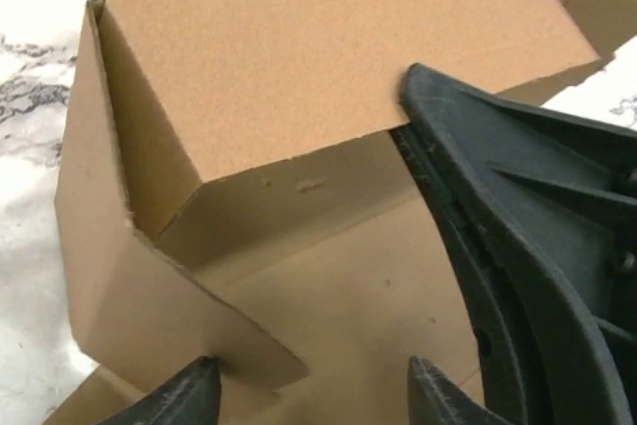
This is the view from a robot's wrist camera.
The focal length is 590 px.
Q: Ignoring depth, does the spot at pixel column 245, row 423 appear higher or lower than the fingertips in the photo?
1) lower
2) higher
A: 1
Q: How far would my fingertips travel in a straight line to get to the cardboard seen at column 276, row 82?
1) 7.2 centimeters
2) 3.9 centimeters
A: 1
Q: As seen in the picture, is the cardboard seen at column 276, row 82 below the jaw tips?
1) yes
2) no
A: 2
